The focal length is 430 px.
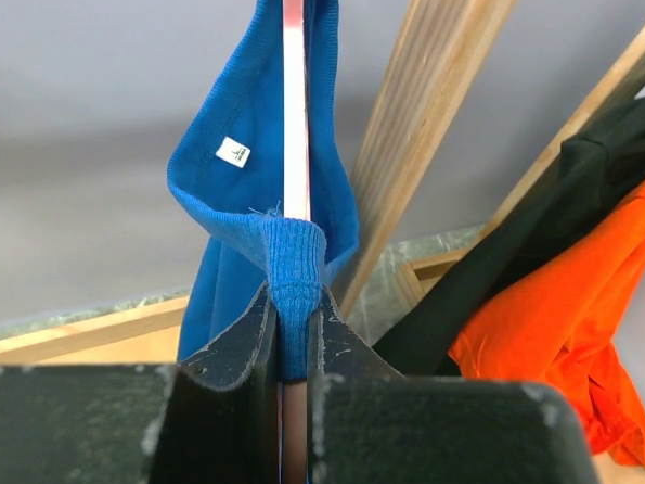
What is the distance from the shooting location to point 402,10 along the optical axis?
0.385 m

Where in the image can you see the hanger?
(295,109)

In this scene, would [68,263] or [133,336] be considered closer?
[68,263]

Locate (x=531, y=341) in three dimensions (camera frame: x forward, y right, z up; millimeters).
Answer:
(298, 147, -70)

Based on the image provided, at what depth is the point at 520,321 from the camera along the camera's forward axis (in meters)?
0.307

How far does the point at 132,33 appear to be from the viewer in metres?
0.319

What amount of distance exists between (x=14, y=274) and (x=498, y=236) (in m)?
0.516

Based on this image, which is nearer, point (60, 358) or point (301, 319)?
point (301, 319)

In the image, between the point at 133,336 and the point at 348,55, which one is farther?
the point at 133,336

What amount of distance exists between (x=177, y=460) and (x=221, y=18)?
0.366 meters

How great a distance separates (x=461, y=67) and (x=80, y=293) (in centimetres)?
54.5

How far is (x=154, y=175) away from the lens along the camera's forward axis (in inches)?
17.25

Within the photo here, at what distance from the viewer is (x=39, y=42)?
303mm

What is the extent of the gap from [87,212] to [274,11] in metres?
0.365

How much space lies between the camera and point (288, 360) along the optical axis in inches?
3.39

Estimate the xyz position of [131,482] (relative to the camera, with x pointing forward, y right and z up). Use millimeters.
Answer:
(29, -13, -17)

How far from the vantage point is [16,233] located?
0.437 metres

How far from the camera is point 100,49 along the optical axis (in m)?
0.320
